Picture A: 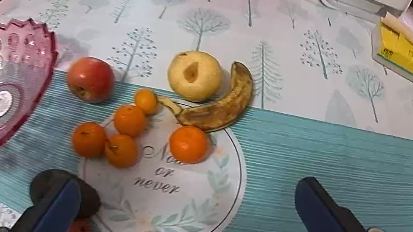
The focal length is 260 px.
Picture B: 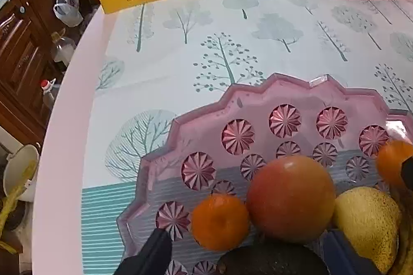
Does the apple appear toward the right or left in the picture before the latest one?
left
